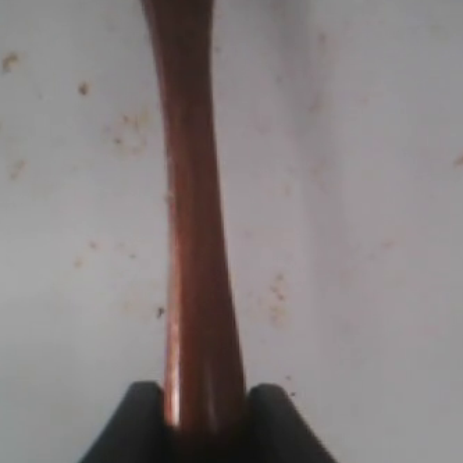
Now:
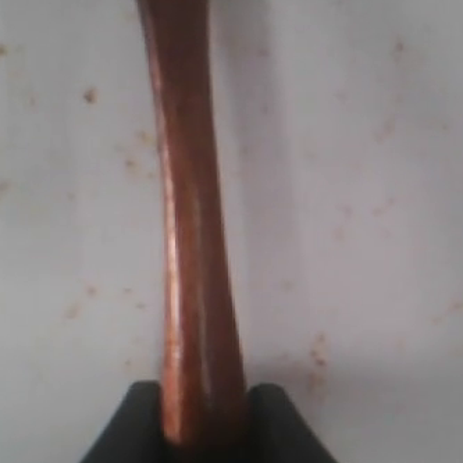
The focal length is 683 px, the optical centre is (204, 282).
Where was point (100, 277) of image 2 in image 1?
[99, 234]
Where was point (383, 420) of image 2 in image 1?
[334, 343]
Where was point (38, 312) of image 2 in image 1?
[50, 264]
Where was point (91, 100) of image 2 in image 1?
[84, 92]
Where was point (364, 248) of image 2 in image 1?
[310, 201]
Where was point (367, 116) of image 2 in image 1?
[305, 94]
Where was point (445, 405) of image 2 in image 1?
[384, 328]
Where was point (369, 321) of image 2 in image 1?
[317, 261]
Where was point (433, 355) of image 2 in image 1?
[371, 287]
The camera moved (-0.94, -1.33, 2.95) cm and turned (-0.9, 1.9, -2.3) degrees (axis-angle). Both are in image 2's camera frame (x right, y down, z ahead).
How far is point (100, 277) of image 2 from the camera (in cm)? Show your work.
In image 1: (99, 234)
Lens distortion: small
Corrected for the turn = (99, 234) rotated by (0.9, -1.9, 2.3) degrees = (78, 218)
Parallax in y = 218 - 277 = -59 px
Pixels from centre = 218 - 282 = -64 px
Depth = (focal length * move down - pixels from centre * move ahead) / parallax = (683 * (-1.33) - (-64) * 2.95) / (-59) = (-908.39 - (-188.8)) / (-59) = -719.59 / (-59) = 12.2 cm
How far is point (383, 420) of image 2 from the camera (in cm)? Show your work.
In image 1: (334, 343)
Lens distortion: small
Corrected for the turn = (334, 343) rotated by (0.9, -1.9, 2.3) degrees = (308, 337)
Parallax in y = 337 - 420 = -83 px
Pixels from centre = 337 - 282 = 55 px
Depth = (focal length * move down - pixels from centre * move ahead) / parallax = (683 * (-1.33) - 55 * 2.95) / (-83) = (-908.39 - 162.25) / (-83) = -1070.64 / (-83) = 12.9 cm
